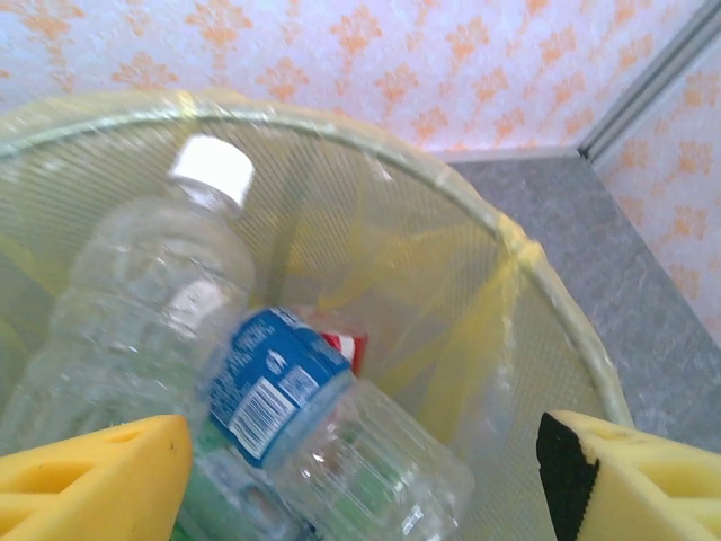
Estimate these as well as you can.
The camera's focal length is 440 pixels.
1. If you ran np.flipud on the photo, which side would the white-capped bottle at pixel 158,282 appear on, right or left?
Left
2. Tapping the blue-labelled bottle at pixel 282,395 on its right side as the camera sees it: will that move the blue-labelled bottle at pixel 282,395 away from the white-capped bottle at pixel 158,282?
No
